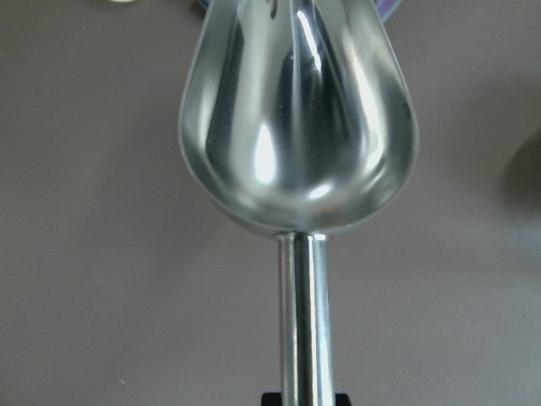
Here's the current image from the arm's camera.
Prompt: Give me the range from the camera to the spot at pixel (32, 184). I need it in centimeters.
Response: 34.0 cm

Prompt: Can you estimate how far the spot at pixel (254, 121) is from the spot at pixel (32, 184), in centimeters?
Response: 30.2 cm

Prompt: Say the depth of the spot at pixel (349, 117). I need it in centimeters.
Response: 11.6 cm

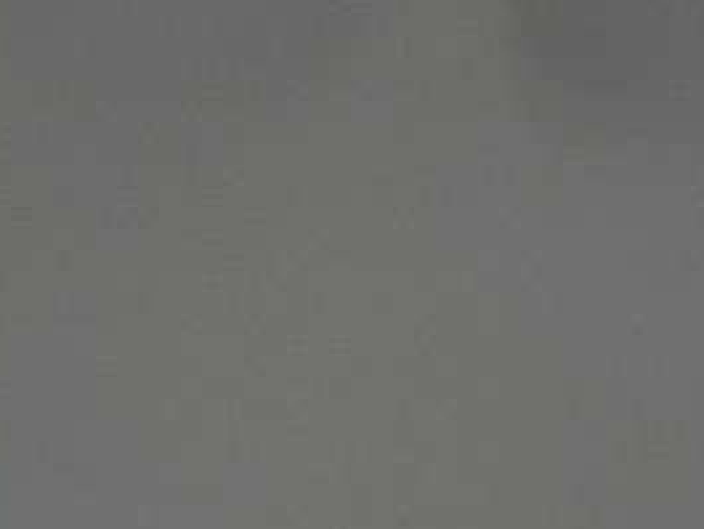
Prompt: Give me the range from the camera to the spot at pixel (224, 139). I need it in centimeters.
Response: 36.1 cm

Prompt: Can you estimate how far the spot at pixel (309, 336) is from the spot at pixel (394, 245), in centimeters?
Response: 3.5 cm

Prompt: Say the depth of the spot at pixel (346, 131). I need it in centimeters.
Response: 35.9 cm

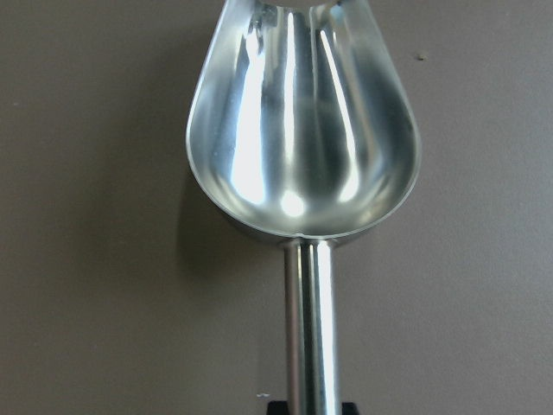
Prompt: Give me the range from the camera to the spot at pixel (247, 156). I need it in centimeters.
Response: 18.4 cm

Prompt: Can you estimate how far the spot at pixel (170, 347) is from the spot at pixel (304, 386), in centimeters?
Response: 7.2 cm

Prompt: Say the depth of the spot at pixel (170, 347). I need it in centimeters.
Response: 18.5 cm

